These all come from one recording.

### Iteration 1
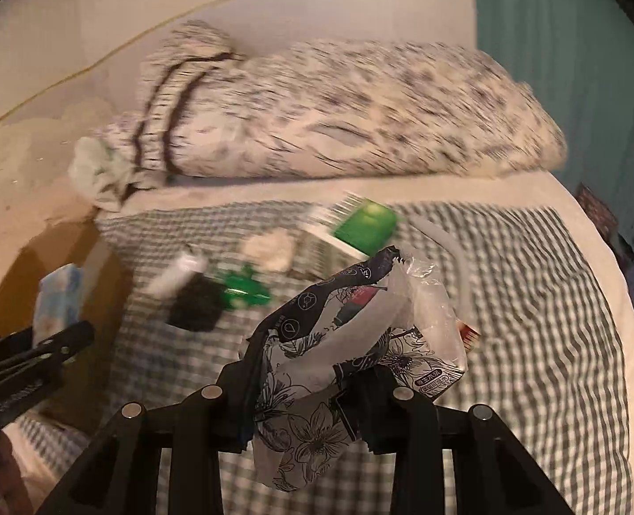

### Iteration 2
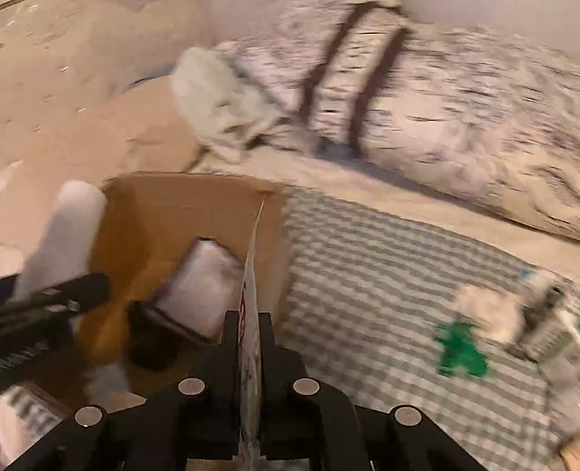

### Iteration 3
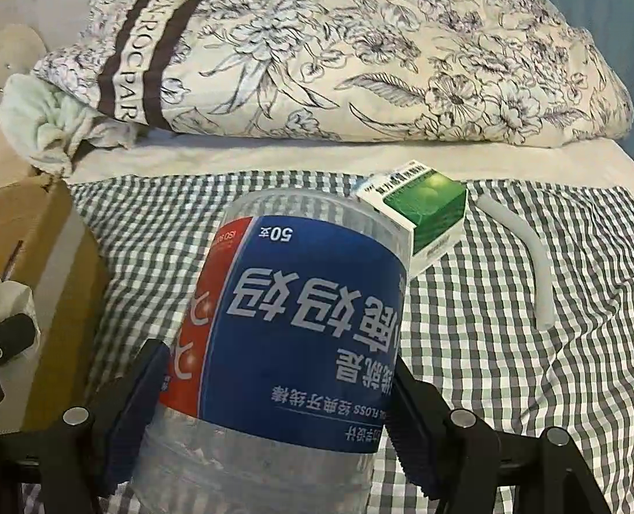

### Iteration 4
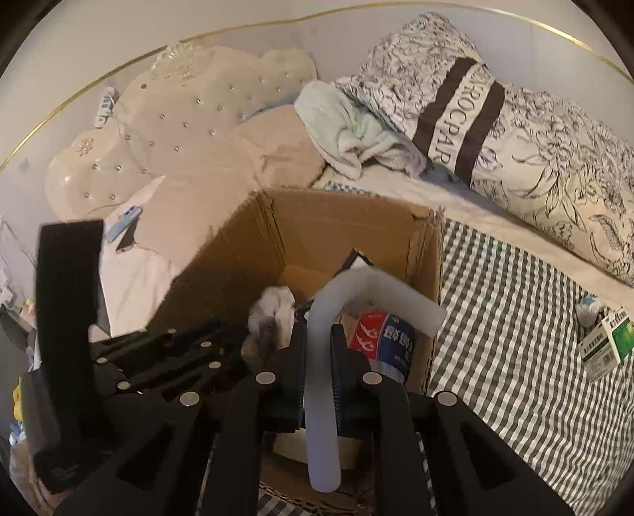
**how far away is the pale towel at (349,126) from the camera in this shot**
roughly 54.1 cm

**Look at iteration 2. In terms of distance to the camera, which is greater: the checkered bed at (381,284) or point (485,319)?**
the checkered bed at (381,284)

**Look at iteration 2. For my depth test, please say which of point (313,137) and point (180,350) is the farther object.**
point (313,137)

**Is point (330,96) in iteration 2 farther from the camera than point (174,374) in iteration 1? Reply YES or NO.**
YES

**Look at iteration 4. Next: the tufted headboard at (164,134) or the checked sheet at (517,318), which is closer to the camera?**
the checked sheet

